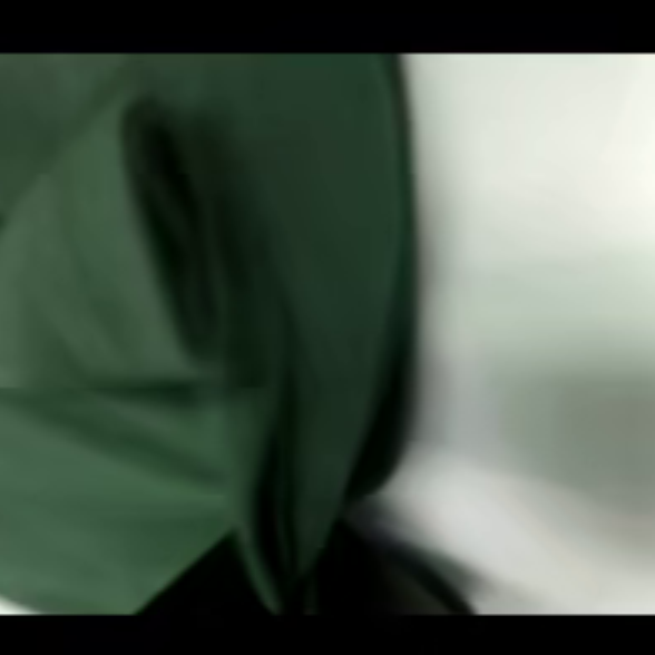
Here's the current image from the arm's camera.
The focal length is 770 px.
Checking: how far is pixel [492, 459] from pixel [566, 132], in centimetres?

7 cm.

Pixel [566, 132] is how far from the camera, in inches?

4 in.

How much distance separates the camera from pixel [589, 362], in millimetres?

131 mm.

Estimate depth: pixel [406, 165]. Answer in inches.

5 in.

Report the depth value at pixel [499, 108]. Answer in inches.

5 in.

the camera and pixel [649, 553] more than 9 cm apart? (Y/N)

Y.

